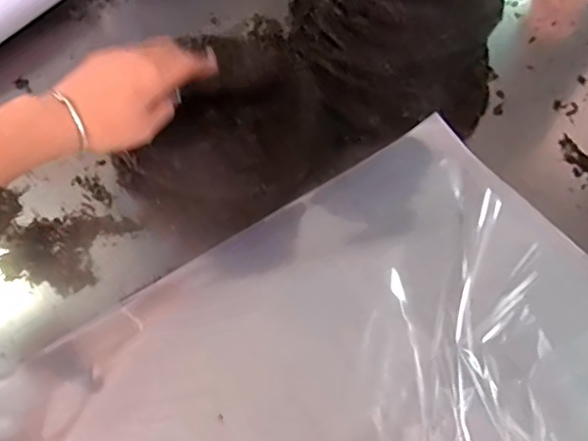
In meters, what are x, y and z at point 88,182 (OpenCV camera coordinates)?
(-0.220, -0.040, 0.612)

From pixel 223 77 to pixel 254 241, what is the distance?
0.164 metres

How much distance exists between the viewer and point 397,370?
577mm

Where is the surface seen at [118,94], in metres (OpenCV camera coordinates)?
(-0.134, -0.095, 0.444)

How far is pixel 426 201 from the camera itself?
658mm

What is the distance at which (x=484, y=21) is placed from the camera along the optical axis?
25.83 inches

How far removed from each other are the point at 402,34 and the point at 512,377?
35.3 centimetres

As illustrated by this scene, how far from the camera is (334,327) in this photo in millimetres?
594

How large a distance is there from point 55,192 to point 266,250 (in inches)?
9.06

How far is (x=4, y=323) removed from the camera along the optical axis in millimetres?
516

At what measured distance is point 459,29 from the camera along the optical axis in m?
0.652

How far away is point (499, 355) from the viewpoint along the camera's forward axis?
1.694 feet

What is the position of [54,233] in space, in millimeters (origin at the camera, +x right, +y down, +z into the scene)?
(-243, 13, 574)

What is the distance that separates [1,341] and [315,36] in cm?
46.4

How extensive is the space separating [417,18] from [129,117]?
326 millimetres

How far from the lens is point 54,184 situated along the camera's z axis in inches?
23.94

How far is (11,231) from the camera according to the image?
568mm

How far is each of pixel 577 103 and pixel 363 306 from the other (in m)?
0.399
